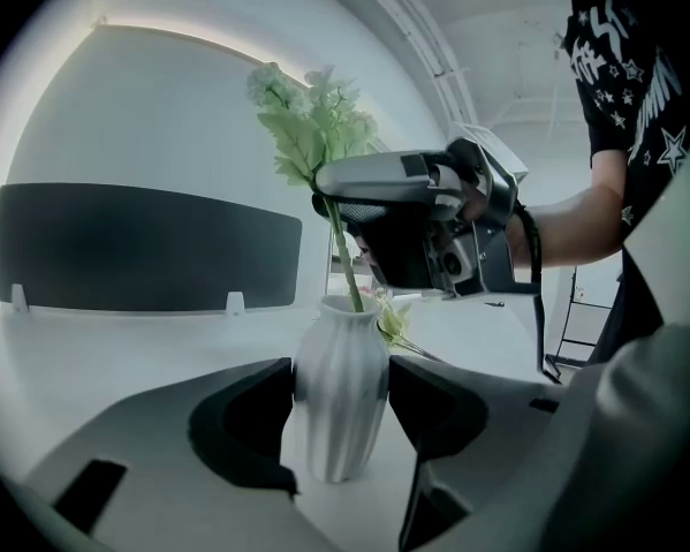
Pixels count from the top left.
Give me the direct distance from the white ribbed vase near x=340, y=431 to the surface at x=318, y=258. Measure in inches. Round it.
roughly 27 in
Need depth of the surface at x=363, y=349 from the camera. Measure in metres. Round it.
roughly 0.07 m
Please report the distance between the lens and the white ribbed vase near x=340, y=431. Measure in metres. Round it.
roughly 0.07 m
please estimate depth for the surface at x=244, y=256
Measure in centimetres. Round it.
roughly 35 cm
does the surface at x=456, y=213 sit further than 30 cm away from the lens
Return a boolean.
false
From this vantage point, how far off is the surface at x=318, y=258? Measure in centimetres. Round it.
roughly 72 cm
